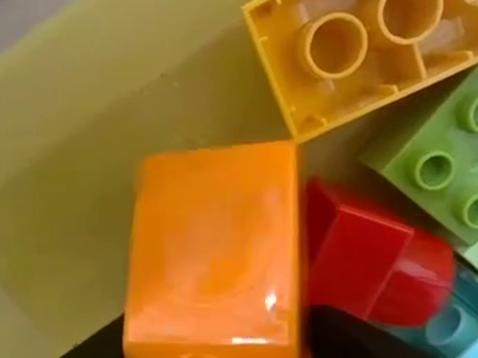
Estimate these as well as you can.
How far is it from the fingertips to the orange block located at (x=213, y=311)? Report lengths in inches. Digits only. 1.4
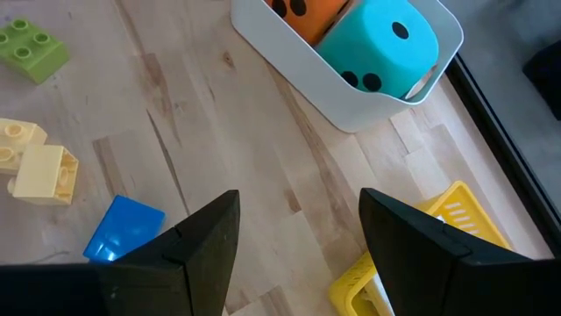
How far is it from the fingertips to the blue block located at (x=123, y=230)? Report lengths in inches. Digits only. 4.8
